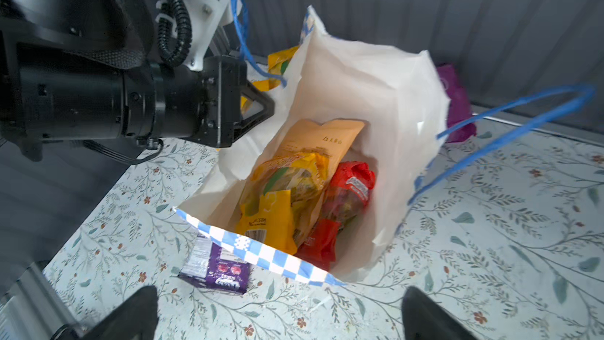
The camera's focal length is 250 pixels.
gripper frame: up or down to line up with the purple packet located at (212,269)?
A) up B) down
B
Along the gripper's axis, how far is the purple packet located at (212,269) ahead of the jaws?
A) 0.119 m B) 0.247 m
B
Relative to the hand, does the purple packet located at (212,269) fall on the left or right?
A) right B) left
B
